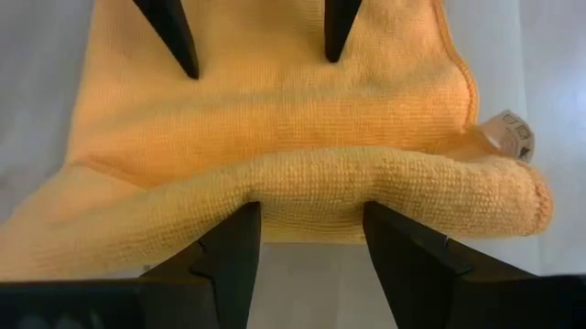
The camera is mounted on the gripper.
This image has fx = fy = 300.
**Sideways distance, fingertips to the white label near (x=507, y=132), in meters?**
The lateral move that lines the hand up with the white label near (x=507, y=132) is 0.081 m to the right.

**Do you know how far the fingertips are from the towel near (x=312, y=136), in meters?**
The straight-line distance between the gripper tips and the towel near (x=312, y=136) is 0.045 m.

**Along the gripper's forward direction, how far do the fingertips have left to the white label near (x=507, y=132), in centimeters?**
The approach-axis offset between the TCP and the white label near (x=507, y=132) is 2.7 cm.

